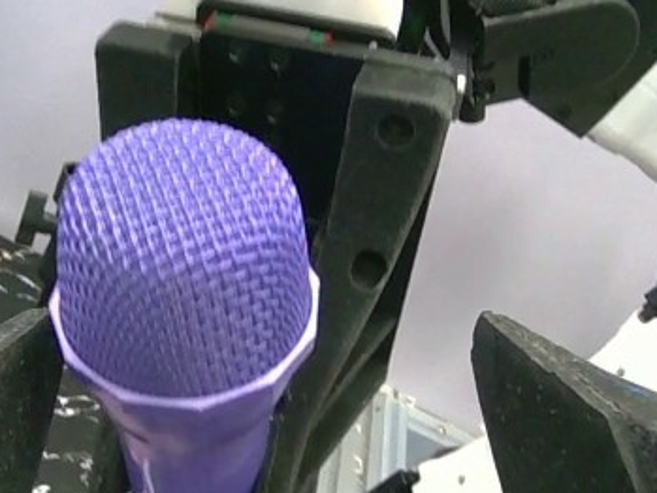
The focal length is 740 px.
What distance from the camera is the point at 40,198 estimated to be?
1.153 feet

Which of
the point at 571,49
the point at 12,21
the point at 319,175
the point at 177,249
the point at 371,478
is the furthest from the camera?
the point at 371,478

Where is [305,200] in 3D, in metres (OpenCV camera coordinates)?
(-0.006, -0.012, 0.192)

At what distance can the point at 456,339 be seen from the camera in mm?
782

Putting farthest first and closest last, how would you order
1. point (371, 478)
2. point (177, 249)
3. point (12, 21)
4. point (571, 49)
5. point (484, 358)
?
1. point (371, 478)
2. point (12, 21)
3. point (571, 49)
4. point (484, 358)
5. point (177, 249)

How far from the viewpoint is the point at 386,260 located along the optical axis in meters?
0.172

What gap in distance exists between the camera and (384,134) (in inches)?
6.42

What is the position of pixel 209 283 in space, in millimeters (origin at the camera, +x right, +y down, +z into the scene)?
(-18, 5, 108)

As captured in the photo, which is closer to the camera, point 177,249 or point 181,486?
point 177,249

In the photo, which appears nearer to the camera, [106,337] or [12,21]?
[106,337]

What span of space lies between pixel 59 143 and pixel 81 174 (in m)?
0.636

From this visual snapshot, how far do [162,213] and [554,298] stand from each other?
685 millimetres

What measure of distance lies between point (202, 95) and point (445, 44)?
0.104 m

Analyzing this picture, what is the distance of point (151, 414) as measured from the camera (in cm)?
12.3

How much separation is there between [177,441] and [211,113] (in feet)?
0.278

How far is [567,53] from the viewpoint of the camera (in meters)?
0.249

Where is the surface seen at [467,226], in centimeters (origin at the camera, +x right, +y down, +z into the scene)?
(13.2, -1.9, 71.6)

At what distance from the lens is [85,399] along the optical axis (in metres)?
0.616

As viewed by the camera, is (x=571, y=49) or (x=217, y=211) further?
(x=571, y=49)

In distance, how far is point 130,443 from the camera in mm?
144

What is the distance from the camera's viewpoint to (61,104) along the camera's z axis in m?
0.684

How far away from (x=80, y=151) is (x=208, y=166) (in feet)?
2.099
